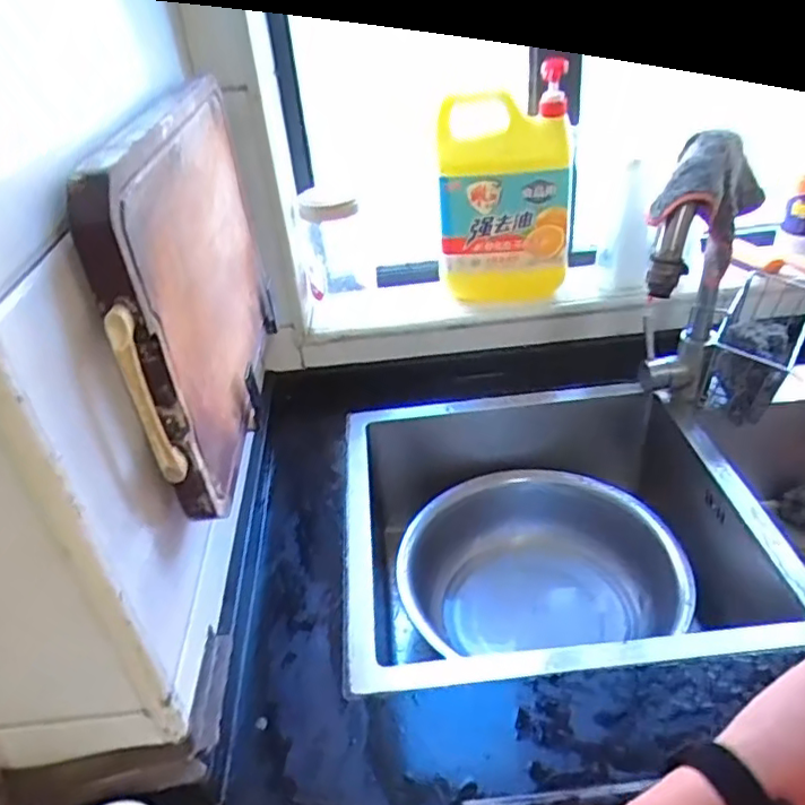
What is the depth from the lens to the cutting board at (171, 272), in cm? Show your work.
Edge pixels: (131, 121), (227, 515)
True size across the line of sight ≈ 34.2 cm
Apparent size = sqrt((227 - 131)^2 + (515 - 121)^2) = 406 px
Focal length ≈ 670 px
Distance = focal length * true size / apparent size = 670 * 34.2 / 406 = 56.4 cm
